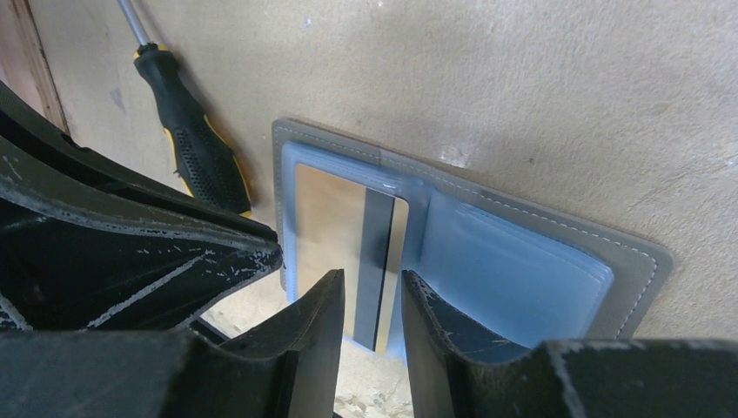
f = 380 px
What's the range from the camera to the spot at pixel (110, 53), in centimeters? Reply in plain English. Approximately 24.4 centimeters.
Give the 3D distance separating the spot at pixel (385, 189) and the spot at pixel (352, 278). [centimeters] Reply in plain English. Around 4.9 centimeters.
What's the camera's distance to the spot at pixel (455, 287), in centimeters? Reply in plain English. It's 14.4 centimeters away.
the spot at pixel (330, 246) further than 40 centimeters from cam
(Y/N) N
